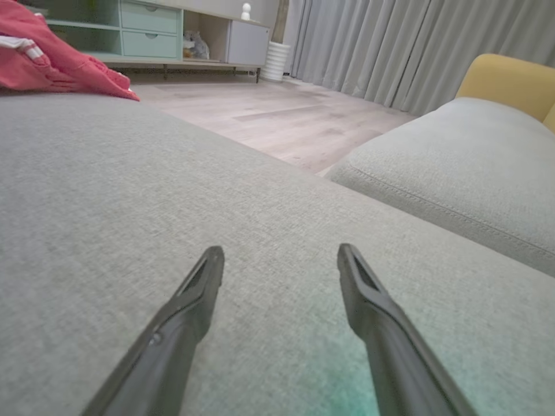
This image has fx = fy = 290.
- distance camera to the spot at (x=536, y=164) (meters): 0.539
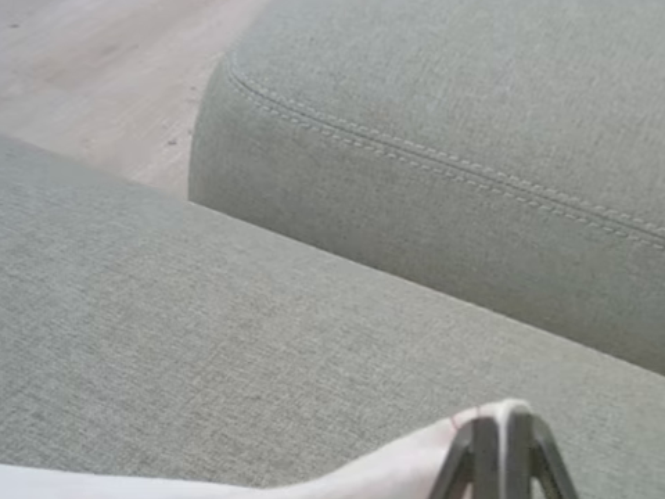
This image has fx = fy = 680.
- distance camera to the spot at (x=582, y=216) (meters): 0.335
